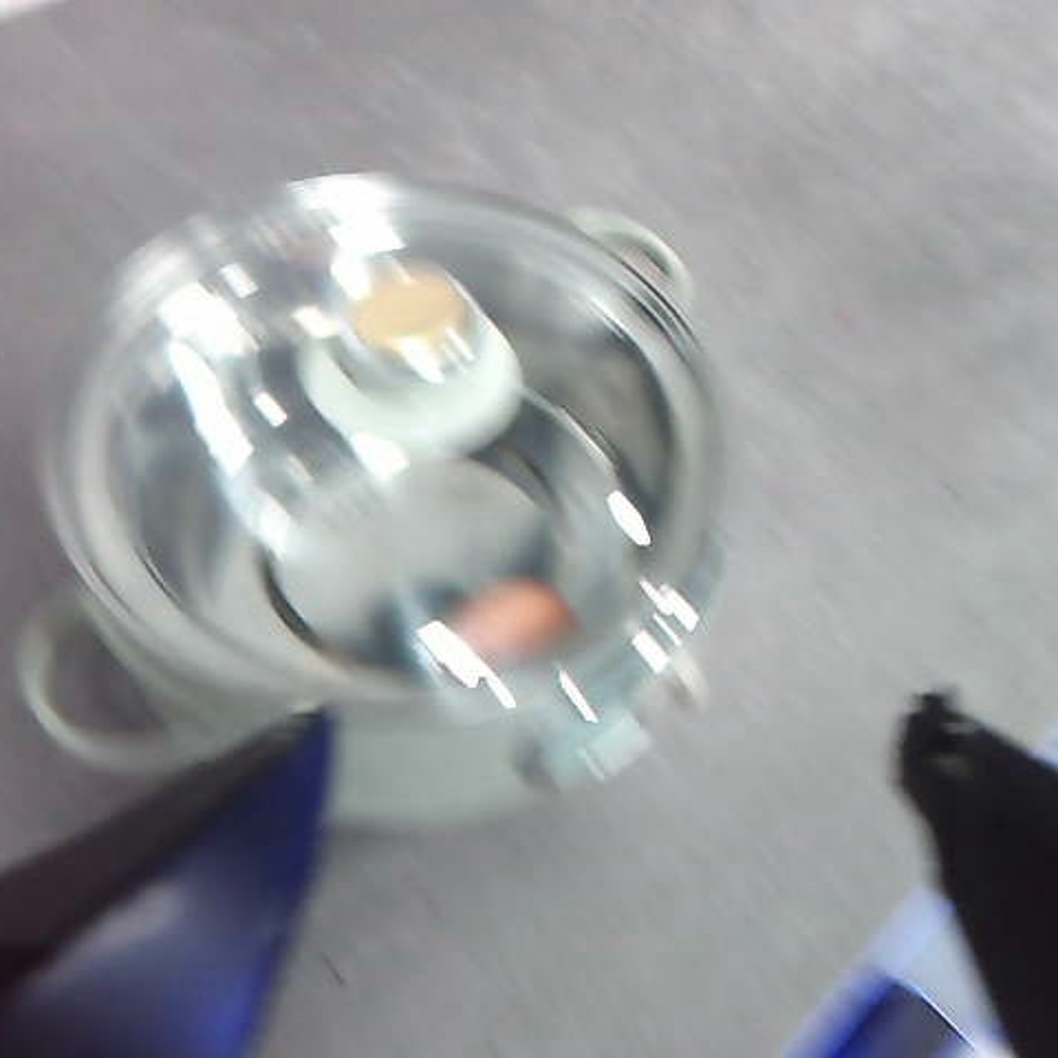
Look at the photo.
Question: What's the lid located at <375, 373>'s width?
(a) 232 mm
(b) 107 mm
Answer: (a)

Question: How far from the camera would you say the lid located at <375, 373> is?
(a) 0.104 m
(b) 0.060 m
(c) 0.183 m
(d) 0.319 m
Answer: (d)

